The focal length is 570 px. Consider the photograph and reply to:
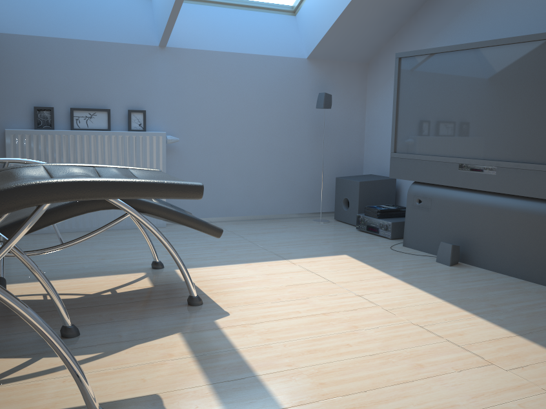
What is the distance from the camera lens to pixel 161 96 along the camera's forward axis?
15.8ft

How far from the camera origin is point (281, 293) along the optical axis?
9.93ft

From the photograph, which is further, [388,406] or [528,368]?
[528,368]

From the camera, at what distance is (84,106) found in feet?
15.0

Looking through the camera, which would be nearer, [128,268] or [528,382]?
[528,382]

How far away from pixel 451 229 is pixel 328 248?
0.88 metres

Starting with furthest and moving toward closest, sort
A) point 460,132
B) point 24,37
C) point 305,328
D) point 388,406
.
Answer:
point 24,37
point 460,132
point 305,328
point 388,406

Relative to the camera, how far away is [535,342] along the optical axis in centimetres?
239

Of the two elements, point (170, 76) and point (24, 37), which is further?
point (170, 76)

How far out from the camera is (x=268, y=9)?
5.39 m

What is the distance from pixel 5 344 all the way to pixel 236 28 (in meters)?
3.65

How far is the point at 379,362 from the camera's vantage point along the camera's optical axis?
2.16m

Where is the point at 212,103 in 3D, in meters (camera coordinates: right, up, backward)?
(-0.53, 0.88, -5.00)

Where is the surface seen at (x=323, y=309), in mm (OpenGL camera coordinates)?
(242, -510, -2765)

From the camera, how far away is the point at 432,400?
6.14ft

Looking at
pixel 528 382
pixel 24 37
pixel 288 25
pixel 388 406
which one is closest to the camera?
pixel 388 406

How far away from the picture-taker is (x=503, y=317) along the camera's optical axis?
2.71 meters

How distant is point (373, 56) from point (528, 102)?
7.72 ft

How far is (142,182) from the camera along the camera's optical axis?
5.63 ft

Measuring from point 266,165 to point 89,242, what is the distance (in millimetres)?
1814

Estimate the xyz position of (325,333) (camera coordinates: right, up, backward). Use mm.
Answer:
(225, -554, -2449)

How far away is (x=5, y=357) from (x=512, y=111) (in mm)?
3012

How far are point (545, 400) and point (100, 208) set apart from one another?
6.34ft
